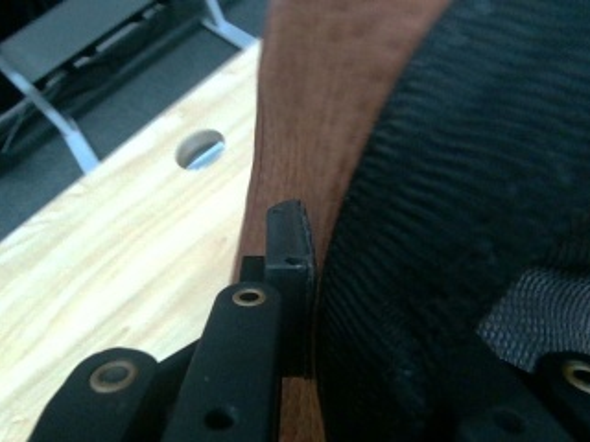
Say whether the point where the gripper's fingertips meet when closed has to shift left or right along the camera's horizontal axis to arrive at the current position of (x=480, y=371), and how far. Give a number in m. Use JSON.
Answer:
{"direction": "right", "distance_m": 0.025}

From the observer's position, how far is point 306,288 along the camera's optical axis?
8.6 centimetres

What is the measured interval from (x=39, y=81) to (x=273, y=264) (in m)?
1.724

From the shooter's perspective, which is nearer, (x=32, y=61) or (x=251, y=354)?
(x=251, y=354)

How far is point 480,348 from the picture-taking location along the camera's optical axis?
6.6 cm

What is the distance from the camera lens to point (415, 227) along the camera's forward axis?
6.1cm

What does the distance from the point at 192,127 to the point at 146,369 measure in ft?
1.217

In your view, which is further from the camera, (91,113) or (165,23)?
(165,23)

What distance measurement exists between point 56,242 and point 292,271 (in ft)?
1.187

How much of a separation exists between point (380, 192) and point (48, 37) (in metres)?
1.712

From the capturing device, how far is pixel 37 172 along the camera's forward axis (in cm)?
152.9

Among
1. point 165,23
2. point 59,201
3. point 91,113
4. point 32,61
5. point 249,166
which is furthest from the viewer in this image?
point 165,23

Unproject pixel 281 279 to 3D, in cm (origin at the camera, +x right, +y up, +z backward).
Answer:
(-0.3, -1.2, -8.5)

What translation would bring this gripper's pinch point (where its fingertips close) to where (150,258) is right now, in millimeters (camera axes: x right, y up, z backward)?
(-123, -24, -211)

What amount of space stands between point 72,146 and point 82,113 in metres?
0.217

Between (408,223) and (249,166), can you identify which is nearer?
(408,223)

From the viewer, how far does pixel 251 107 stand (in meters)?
0.394

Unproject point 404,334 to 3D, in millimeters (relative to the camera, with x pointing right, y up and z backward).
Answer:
(17, -18, -64)

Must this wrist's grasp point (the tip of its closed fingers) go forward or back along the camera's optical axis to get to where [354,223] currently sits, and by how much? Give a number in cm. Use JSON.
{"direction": "back", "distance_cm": 4.1}

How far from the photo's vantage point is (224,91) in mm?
423

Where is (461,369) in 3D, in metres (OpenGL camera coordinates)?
(0.025, -0.023, -0.062)

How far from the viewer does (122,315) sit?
0.301 m

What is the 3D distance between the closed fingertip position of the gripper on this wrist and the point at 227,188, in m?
0.240

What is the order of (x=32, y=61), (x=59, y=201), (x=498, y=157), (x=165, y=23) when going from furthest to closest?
(x=165, y=23), (x=32, y=61), (x=59, y=201), (x=498, y=157)

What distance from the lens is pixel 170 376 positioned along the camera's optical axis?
6.5 centimetres

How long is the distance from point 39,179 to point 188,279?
152.3cm

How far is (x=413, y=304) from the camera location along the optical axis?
0.063 meters
